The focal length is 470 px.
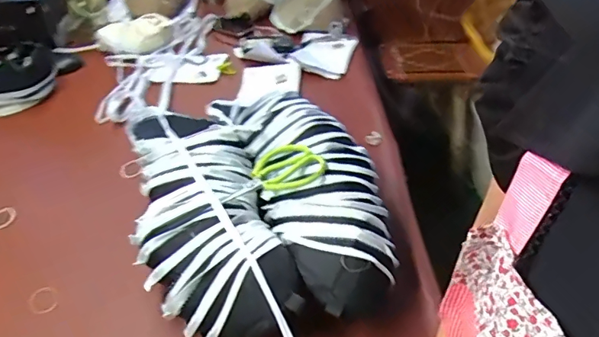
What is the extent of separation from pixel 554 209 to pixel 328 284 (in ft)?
1.35

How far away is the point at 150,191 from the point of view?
29.68 inches

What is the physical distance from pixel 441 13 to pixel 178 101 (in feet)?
3.16

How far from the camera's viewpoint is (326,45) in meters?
1.26

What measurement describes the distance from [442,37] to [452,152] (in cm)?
38.3

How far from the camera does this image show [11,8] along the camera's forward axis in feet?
4.34

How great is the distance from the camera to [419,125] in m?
1.57

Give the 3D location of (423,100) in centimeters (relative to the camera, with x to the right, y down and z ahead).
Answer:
(40.9, -22.5, 157.6)

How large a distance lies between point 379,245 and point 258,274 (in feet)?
0.60

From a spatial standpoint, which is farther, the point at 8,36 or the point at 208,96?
the point at 8,36

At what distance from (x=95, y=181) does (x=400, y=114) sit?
955 mm

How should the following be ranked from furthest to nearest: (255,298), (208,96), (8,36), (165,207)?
(8,36) > (208,96) > (165,207) > (255,298)

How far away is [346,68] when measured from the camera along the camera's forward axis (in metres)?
1.20

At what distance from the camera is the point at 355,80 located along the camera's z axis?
1.18 meters

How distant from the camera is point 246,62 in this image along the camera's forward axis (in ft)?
4.01

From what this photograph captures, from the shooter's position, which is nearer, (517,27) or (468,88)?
(517,27)

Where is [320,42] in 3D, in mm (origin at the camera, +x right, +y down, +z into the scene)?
(55, -337, 1269)

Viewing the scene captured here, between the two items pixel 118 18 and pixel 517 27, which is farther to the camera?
pixel 118 18

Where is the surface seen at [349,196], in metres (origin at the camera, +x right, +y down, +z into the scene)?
(0.072, 0.040, 0.689)

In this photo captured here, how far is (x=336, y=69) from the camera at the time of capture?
119.6cm

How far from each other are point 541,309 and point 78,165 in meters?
1.25

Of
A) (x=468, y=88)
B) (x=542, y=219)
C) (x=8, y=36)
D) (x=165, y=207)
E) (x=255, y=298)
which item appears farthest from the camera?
(x=468, y=88)

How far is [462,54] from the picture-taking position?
161.1 centimetres
